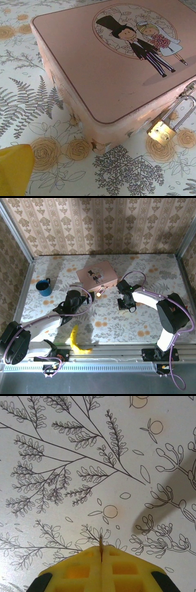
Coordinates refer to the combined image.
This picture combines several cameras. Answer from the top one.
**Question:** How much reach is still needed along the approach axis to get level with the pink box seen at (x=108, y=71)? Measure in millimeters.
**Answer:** 112

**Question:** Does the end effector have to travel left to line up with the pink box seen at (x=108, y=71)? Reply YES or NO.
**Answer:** YES.

